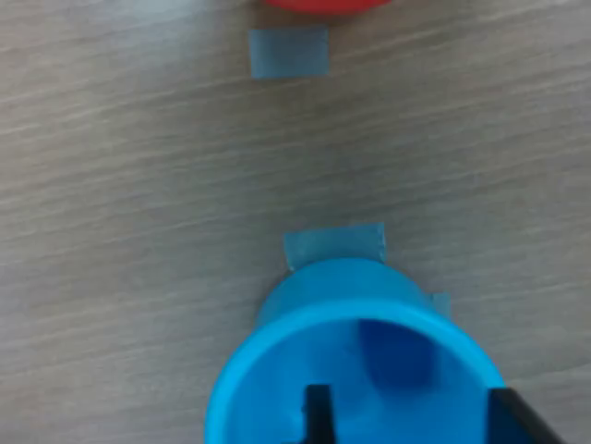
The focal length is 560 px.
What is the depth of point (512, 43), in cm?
22.4
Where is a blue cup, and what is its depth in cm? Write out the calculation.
Location: (372, 312)
Edges: (235, 351), (483, 351)
Apparent size = 483 - 235 = 248 px
Physical size ≈ 7.7 cm
Depth = focal length * physical size / apparent size = 560 * 7.7 / 248 = 17.4 cm
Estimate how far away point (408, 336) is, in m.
0.246
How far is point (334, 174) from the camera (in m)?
0.238
